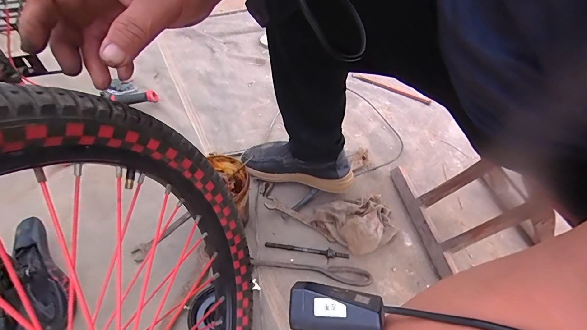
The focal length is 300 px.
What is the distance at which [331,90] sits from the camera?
0.514 metres

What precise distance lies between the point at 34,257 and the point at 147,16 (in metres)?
0.566

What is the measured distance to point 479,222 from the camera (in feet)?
2.185

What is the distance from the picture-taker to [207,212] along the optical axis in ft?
1.314

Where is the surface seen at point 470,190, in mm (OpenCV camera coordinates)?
(417, 61, 716)

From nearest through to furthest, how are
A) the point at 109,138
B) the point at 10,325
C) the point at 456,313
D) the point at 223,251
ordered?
the point at 456,313 < the point at 109,138 < the point at 223,251 < the point at 10,325

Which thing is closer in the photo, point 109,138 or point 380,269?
point 109,138

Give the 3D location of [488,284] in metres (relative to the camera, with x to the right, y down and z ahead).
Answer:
(0.127, 0.078, 0.198)

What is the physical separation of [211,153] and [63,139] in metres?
0.568

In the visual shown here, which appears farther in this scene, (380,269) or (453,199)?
(453,199)

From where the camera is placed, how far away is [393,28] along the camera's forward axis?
0.404m

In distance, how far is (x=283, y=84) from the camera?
50.7cm

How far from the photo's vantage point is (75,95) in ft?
0.767

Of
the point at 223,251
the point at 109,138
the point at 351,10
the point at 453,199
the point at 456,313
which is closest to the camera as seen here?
the point at 456,313

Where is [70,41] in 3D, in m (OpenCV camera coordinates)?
(-0.183, -0.101, 0.250)

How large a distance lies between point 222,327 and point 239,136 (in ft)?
1.694

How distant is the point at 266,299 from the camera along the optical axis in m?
0.543

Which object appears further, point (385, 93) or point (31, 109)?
point (385, 93)

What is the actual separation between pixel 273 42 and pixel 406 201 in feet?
1.427

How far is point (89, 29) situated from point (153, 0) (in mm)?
86

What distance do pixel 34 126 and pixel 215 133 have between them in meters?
0.649

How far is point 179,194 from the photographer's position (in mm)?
365

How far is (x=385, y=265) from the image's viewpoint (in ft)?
1.974
